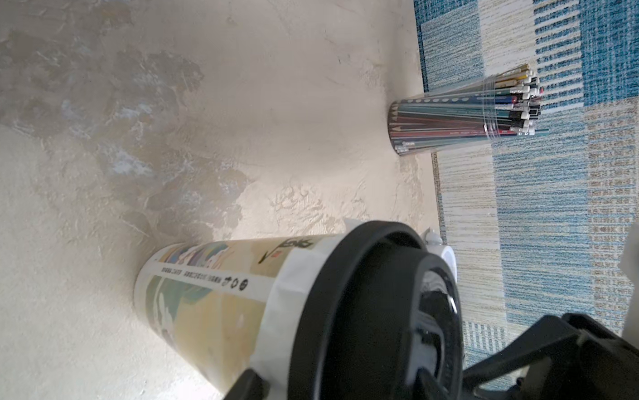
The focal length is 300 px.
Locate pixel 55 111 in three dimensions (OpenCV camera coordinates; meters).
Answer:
(-0.150, -0.047, 0.186)

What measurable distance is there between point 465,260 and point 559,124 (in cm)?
31.0

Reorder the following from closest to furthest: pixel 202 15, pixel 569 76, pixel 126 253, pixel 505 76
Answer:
pixel 126 253 < pixel 202 15 < pixel 505 76 < pixel 569 76

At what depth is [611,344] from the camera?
0.516 ft

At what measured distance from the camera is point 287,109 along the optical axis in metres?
0.323

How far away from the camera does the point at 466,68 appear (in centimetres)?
60.1

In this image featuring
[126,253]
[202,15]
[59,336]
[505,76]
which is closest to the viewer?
[59,336]

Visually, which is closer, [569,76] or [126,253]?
[126,253]

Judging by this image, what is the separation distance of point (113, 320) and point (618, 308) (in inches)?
28.96

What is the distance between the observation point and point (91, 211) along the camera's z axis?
0.194 metres

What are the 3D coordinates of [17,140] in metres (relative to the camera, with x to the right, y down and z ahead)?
(-0.160, -0.029, 0.173)

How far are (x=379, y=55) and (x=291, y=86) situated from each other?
20.9cm

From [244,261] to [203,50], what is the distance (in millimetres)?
201

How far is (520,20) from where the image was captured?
52.9cm

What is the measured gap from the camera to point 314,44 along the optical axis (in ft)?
1.178

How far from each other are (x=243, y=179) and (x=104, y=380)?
0.163 m

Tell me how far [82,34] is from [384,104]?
0.375 m

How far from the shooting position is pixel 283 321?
88 mm

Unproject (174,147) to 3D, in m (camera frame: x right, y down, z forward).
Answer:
(-0.107, -0.036, 0.235)

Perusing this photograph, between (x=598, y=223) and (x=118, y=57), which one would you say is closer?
(x=118, y=57)

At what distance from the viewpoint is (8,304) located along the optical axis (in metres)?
0.164

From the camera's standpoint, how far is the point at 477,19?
22.55 inches

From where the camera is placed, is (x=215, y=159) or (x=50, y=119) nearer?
(x=50, y=119)
